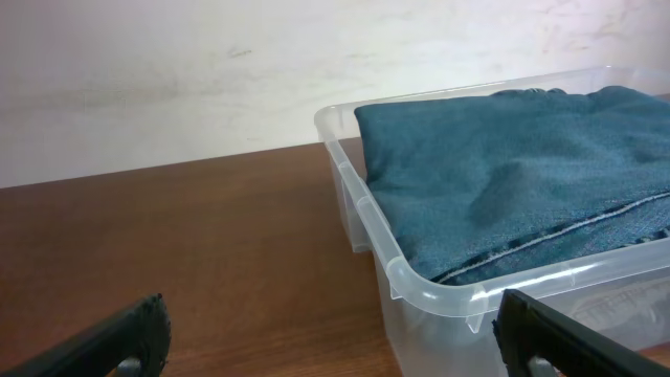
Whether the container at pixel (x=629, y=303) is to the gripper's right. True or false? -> True.
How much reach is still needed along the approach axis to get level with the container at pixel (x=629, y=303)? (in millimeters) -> Roughly 79 mm.
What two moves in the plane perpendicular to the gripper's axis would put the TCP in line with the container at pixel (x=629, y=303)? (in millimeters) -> 174 mm to the right, then 76 mm down.
